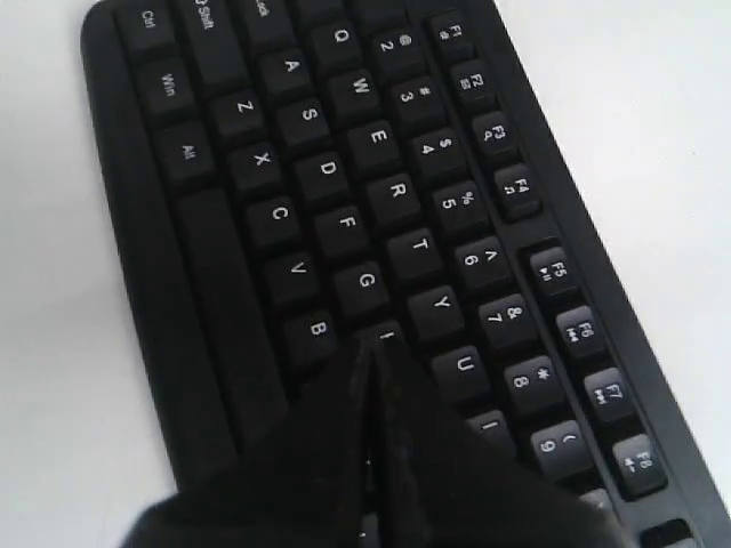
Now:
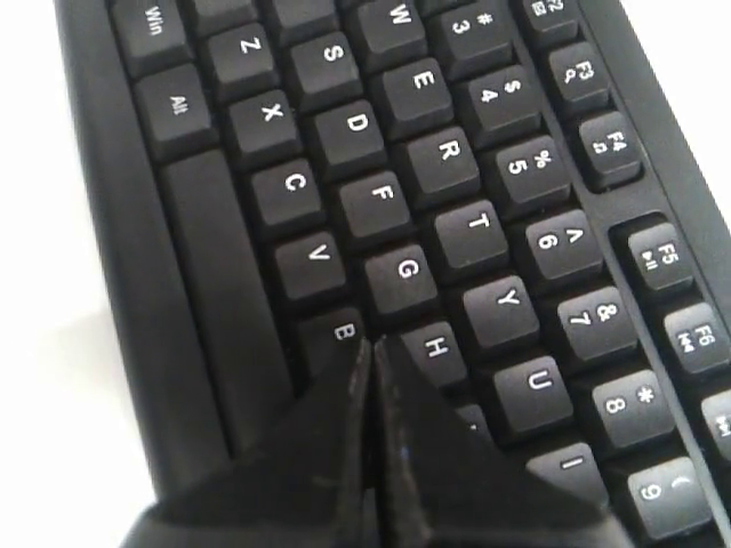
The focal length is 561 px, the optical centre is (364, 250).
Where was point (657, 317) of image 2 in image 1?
[551, 316]
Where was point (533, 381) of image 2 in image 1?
[461, 364]
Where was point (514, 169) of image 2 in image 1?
[446, 205]
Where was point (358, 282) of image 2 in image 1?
[328, 290]
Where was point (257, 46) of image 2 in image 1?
[250, 107]
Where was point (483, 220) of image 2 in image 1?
[424, 244]
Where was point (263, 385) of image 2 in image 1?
[254, 370]
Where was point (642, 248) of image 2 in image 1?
[540, 265]
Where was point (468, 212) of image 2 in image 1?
[412, 237]
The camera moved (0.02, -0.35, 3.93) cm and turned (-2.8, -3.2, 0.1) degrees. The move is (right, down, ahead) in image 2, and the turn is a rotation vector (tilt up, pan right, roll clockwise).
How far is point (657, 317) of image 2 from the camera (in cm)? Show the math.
In image 1: (551, 316)
Lens distortion: small
With the camera's turn undone = (551, 316) rotated by (2.8, 3.2, -0.1) degrees = (586, 289)
Parallax in x = 586 − 657 = -71 px
Pixels from centre = 586 − 364 = 222 px
Depth = (focal length × move right − pixels from centre × move ahead) / parallax = (561 × 0.02 − 222 × 3.93) / (-71) = (11.22 − 872.46) / (-71) = -861.24 / (-71) = 12.1 cm
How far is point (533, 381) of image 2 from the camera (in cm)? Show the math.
In image 1: (461, 364)
Lens distortion: small
With the camera's turn undone = (461, 364) rotated by (2.8, 3.2, -0.1) degrees = (493, 337)
Parallax in y = 337 − 381 = -44 px
Pixels from centre = 337 − 250 = 87 px
Depth = (focal length × move down − pixels from centre × move ahead) / parallax = (561 × (-0.35) − 87 × 3.93) / (-44) = (-196.35 − 341.91) / (-44) = -538.26 / (-44) = 12.2 cm
